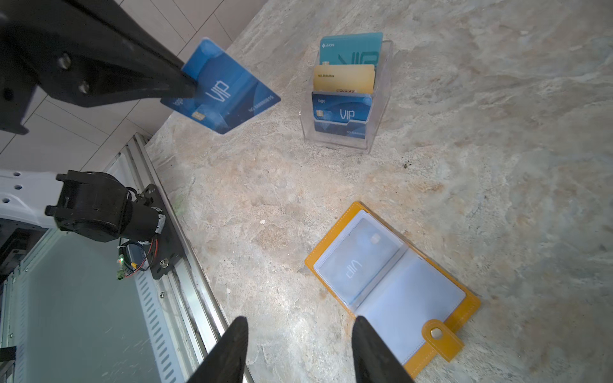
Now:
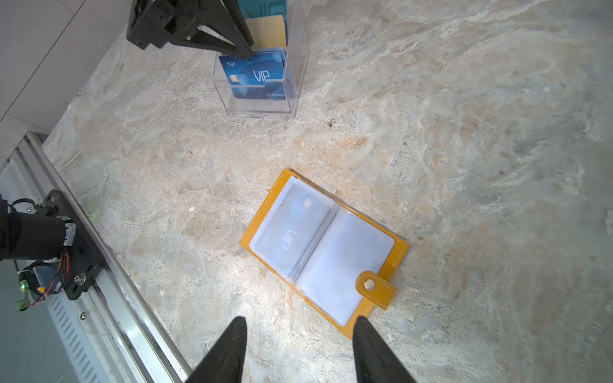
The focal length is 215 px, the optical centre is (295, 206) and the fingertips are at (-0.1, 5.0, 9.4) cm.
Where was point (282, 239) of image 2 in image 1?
[347, 267]
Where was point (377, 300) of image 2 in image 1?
[442, 350]
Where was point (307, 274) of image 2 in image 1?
[368, 306]
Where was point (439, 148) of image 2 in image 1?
[525, 208]
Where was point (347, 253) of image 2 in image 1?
[413, 295]
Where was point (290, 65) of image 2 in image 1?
[374, 108]
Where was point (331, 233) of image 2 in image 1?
[397, 272]
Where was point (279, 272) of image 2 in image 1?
[340, 298]
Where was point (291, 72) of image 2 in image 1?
[373, 113]
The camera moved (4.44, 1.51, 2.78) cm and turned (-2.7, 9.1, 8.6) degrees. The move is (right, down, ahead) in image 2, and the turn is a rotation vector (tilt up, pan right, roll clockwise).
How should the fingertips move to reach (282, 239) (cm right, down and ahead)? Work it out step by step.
Match in image 1: (347, 267)
Lens distortion: small
With the camera's turn undone = (347, 267) rotated by (2.7, -9.1, -8.6) degrees = (319, 249)
Shift in x = 319 - 282 = 37 px
Pixels from centre = 319 - 295 = 24 px
Depth = (focal length · move right - pixels from centre · move ahead) / shift = (215 · 4.44 - 24 · 2.78) / 37 = (954.6 - 66.72) / 37 = 887.88 / 37 = 24.0 cm
Right of the camera ≈ -1.4 cm
Down from the camera ≈ 3.4 cm
Offset = (right, down, depth) - fingertips = (-1.4, 3.4, 24.0) - (-0.1, 5.0, 9.4) = (-1.3, -1.6, 14.6) cm
Would the fingertips close on that exact spot? no
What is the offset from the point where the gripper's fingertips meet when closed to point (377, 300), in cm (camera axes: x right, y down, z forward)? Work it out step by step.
Match in image 1: (442, 350)
Lens distortion: small
With the camera's turn undone = (442, 350) rotated by (2.7, -9.1, -8.6) degrees = (410, 305)
Shift in x = 410 - 377 = 33 px
Pixels from centre = 410 - 295 = 115 px
Depth = (focal length · move right - pixels from centre · move ahead) / shift = (215 · 4.44 - 115 · 2.78) / 33 = (954.6 - 319.7) / 33 = 634.9 / 33 = 19.2 cm
Right of the camera ≈ 7.3 cm
Down from the camera ≈ 7.8 cm
Offset = (right, down, depth) - fingertips = (7.3, 7.8, 19.2) - (-0.1, 5.0, 9.4) = (7.4, 2.8, 9.8) cm
Would the fingertips close on that exact spot? no
